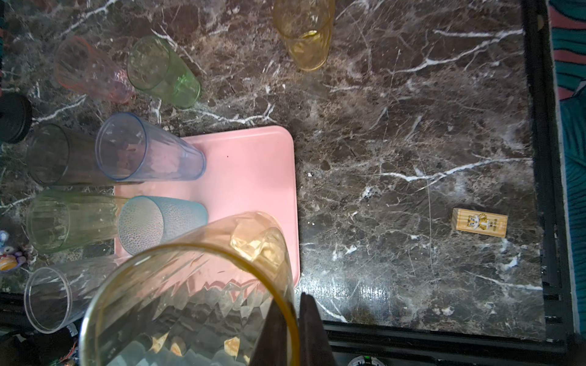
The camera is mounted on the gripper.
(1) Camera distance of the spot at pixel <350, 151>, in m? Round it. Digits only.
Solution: 0.34
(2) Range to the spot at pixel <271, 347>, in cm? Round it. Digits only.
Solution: 6
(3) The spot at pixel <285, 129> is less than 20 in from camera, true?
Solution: yes
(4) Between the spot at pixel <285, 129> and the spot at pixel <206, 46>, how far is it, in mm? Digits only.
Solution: 239
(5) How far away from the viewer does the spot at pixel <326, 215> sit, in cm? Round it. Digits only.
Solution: 35
